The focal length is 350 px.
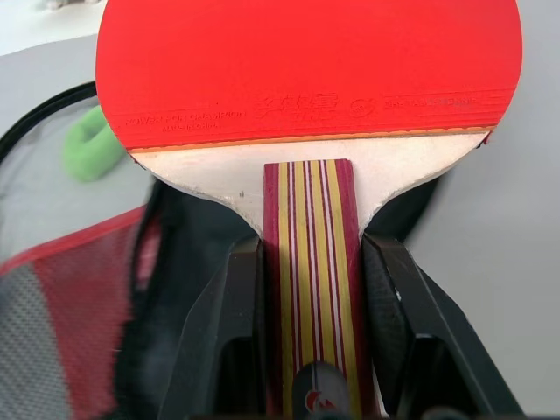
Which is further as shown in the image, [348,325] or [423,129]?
[423,129]

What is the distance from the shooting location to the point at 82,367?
18.3cm

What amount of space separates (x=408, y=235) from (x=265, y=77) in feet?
0.375

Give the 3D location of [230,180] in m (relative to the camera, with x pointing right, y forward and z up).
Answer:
(-0.015, 0.102, 0.009)

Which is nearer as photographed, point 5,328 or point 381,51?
point 381,51

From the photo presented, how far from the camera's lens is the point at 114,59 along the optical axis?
0.118 meters

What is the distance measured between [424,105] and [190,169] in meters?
0.077

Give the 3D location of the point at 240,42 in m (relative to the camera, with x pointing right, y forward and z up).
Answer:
(-0.014, 0.117, 0.058)

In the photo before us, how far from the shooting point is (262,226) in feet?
0.298

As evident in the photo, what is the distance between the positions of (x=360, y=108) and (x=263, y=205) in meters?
0.046

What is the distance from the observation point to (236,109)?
0.368ft

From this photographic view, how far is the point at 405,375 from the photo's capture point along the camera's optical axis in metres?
0.062

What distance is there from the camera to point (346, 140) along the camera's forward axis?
107 millimetres

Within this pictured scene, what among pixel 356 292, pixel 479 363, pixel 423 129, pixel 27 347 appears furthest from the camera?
pixel 27 347

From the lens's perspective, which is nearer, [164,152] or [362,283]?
[362,283]

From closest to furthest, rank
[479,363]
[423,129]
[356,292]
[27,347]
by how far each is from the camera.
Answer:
[479,363] → [356,292] → [423,129] → [27,347]

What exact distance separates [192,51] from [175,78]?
0.012m

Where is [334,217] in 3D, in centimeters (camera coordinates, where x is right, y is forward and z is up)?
(1.4, 8.8, -0.2)

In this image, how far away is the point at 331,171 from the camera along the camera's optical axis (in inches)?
3.89

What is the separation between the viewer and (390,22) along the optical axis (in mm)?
114

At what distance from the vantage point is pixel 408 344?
60mm
